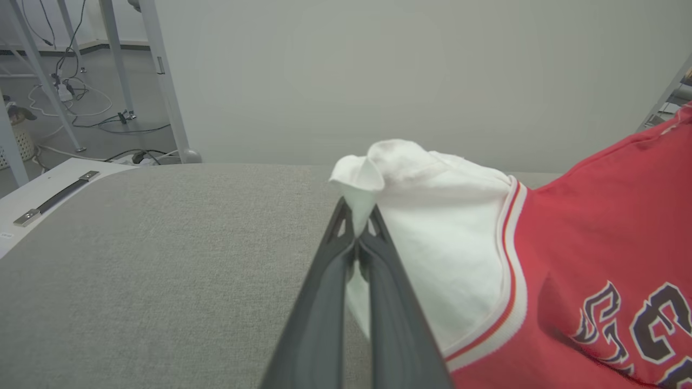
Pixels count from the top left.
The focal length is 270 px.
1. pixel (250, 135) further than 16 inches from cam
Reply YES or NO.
YES
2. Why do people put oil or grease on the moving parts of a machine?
It reduces friction and wear between the parts.
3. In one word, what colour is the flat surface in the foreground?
Grey
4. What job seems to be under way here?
Gripping or lifting a garment
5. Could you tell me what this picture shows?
A two-jawed gripper is at a piece of red and white fabric with dark lettering, above a grey surface with a pale panel behind it.
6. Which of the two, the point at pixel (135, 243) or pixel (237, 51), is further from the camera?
pixel (237, 51)
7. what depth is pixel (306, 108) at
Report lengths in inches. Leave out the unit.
24.0
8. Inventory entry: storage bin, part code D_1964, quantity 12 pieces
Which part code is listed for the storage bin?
The storage bin's part code is D_1964.
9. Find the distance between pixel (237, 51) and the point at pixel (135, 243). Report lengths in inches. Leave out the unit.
16.7
